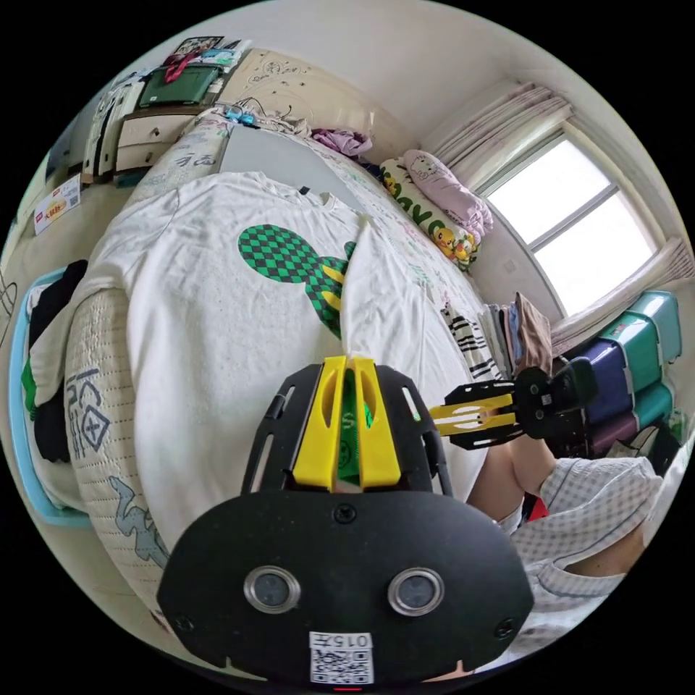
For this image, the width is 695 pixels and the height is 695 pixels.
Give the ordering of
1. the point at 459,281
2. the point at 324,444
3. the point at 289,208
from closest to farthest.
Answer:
the point at 324,444 < the point at 289,208 < the point at 459,281

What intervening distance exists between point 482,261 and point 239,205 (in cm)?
218.7

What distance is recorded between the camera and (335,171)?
85.4 cm

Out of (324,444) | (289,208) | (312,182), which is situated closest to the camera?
(324,444)

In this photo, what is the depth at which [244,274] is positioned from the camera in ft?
0.763

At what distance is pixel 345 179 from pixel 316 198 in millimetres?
635

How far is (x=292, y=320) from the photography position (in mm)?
248

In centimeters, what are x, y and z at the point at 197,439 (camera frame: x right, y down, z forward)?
(-13.0, 7.3, 13.4)

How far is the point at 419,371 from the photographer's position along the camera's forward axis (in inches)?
14.25

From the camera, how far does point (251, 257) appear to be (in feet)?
0.826

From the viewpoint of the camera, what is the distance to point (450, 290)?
85.4 centimetres

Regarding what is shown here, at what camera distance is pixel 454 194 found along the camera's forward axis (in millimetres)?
1113

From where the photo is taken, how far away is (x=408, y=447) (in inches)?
2.74

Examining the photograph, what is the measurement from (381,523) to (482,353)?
2.671 feet

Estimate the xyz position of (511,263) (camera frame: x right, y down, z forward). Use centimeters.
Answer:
(157.1, -87.0, 148.7)

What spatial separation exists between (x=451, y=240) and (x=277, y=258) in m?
1.469

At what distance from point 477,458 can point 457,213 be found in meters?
1.556

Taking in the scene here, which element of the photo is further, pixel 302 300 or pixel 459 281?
pixel 459 281

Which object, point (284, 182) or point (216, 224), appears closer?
point (216, 224)

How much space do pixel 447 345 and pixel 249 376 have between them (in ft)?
1.549

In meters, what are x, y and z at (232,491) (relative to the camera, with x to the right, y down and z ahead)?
(-0.099, 0.115, 0.129)

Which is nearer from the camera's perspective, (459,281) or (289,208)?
(289,208)

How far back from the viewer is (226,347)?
0.604 feet
